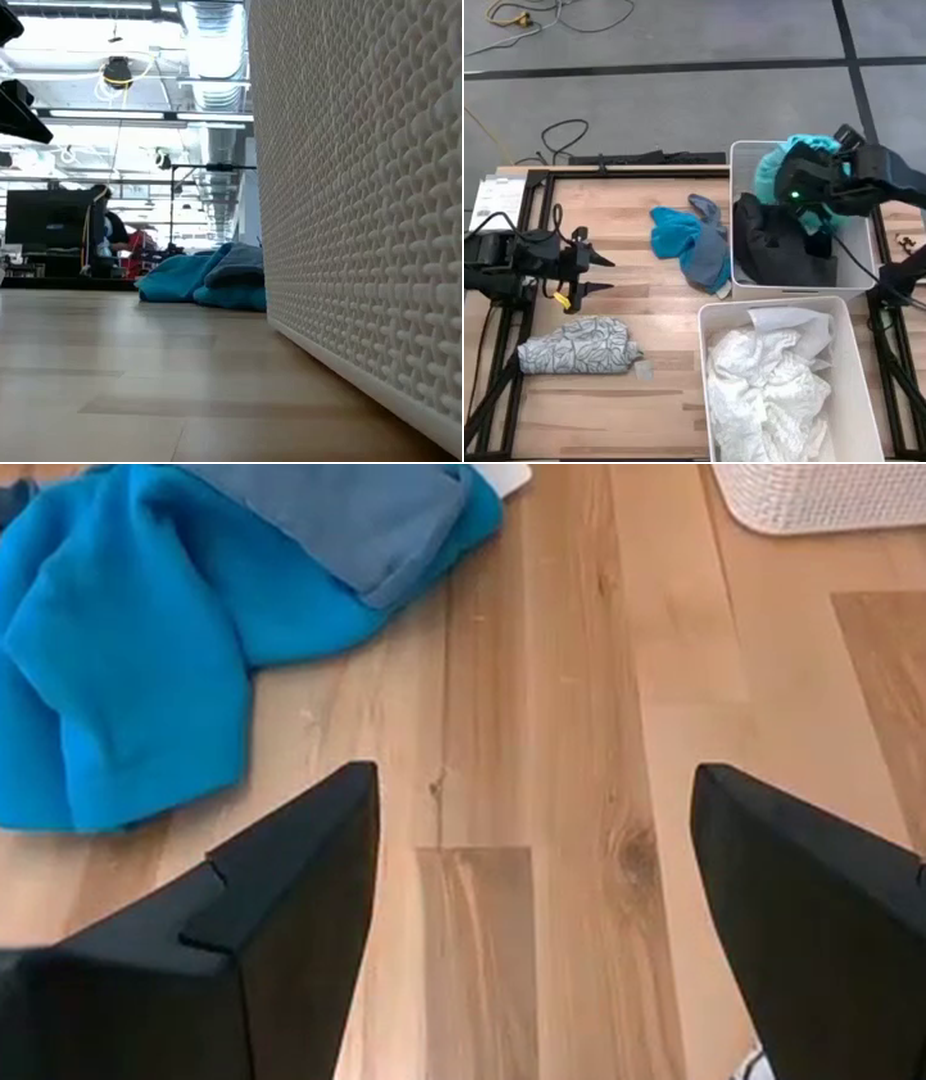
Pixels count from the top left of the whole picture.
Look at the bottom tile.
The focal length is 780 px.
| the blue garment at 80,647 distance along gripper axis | 0.16 m |
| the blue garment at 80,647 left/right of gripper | left |
